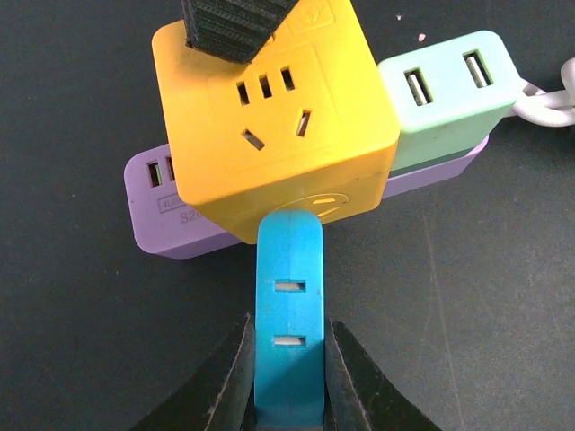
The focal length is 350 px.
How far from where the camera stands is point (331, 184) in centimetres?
9.6

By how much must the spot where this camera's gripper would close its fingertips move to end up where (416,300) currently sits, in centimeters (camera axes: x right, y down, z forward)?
(5.8, 0.5, 6.6)

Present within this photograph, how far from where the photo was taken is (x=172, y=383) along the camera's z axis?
6.68 inches

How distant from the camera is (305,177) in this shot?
0.288 feet

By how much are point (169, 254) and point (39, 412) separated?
0.110 m

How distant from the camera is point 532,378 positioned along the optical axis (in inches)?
5.88

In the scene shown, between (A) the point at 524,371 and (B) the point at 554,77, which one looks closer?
(A) the point at 524,371

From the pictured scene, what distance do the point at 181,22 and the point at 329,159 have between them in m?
0.061

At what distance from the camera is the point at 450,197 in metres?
0.169

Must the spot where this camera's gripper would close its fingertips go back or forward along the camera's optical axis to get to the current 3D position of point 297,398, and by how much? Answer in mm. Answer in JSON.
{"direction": "back", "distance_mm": 18}

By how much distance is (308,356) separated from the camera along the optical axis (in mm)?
78

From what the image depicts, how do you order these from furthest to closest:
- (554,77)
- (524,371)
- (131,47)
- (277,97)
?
(131,47), (554,77), (524,371), (277,97)

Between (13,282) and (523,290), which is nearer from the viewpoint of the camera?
(523,290)

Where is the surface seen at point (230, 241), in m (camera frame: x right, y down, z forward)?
(-0.028, 0.011, 0.168)

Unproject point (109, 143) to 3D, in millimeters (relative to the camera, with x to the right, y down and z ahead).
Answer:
(-103, -43, 201)

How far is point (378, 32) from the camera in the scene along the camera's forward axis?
191 mm

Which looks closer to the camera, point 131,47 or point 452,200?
point 452,200

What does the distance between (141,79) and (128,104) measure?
1.7cm

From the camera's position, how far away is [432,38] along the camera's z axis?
0.611 feet

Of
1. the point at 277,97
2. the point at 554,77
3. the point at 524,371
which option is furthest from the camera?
the point at 554,77

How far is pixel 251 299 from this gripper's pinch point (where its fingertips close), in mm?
79

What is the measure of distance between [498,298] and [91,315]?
20.0 cm

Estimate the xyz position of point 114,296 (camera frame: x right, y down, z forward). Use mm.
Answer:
(-91, 41, 183)

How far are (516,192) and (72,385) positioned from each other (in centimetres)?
23.8

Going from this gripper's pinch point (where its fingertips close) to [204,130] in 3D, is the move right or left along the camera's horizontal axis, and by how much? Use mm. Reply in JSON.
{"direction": "left", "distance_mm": 22}

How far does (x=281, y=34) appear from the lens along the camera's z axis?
94 millimetres

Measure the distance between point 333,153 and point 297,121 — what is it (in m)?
0.012
